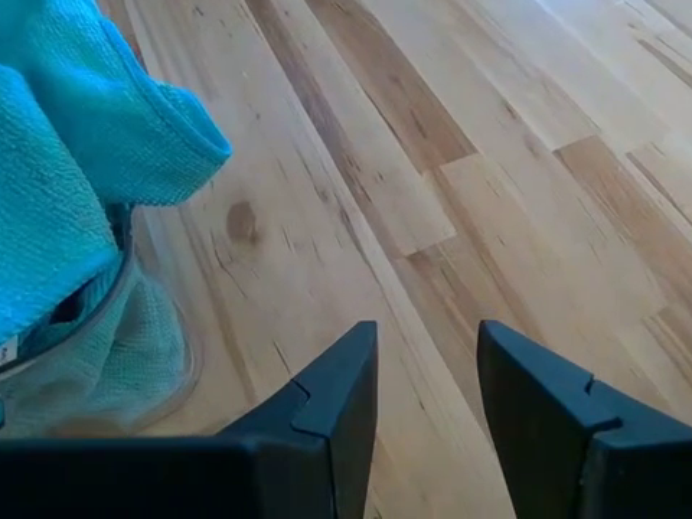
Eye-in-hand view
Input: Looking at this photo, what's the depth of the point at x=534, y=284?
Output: 0.246 m
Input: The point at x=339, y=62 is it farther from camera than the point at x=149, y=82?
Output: yes
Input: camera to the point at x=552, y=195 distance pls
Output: 0.276 m
